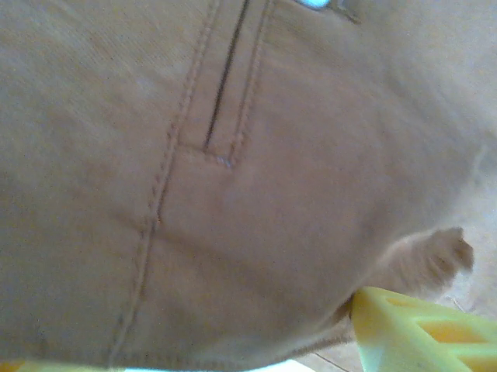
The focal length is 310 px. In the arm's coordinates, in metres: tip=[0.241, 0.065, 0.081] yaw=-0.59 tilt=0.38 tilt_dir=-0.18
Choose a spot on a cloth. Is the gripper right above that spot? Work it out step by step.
Cloth: at (227, 259)
Going straight down, the gripper lands at: (246, 299)
Error right in the image ~ -0.009 m
Error up in the image ~ 0.022 m
Image right, in the arm's axes = (cos(yaw), sin(yaw)) = (cos(-0.59), sin(-0.59)) = (0.831, -0.556)
Image up, in the arm's axes = (-sin(yaw), cos(yaw)) = (0.556, 0.831)
Move = error right * image right + error up * image up = -0.009 * (0.831, -0.556) + 0.022 * (0.556, 0.831) = (0.005, 0.023) m
Target = tip + move = (0.241, 0.065) + (0.005, 0.023) = (0.246, 0.088) m
Length of the move = sqrt(0.005**2 + 0.023**2) = 0.024 m
Lined up (within 0.02 m)? 0.024 >= 0.02, so no
